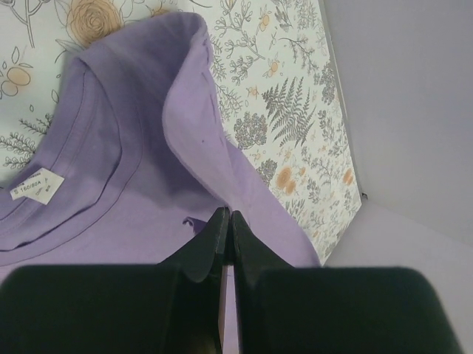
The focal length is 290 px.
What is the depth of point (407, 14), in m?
0.355
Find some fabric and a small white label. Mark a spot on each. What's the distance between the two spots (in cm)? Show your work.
Fabric: at (273, 63), depth ≈ 36.1 cm
Small white label: at (43, 184), depth ≈ 22.2 cm
Difference in the image plane ≈ 24.9 cm
Depth difference = 36.1 - 22.2 = 13.9 cm
Total distance = sqrt(difference in the image plane^2 + depth difference^2) = sqrt(24.9^2 + 13.9^2) = 28.5 cm
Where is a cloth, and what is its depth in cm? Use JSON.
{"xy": [137, 144], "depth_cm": 26.5}
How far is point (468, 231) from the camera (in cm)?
72.3
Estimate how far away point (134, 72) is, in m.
0.232
